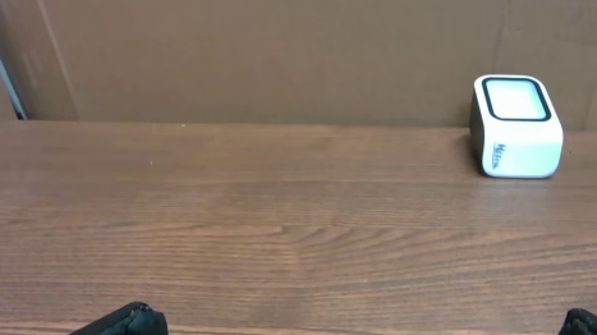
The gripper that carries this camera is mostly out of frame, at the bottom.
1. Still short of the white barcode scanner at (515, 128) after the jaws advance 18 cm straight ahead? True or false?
true
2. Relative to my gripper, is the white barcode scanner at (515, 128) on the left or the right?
right
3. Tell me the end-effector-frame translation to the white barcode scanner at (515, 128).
18.1 cm to the right; 8.3 cm down; 37.9 cm forward
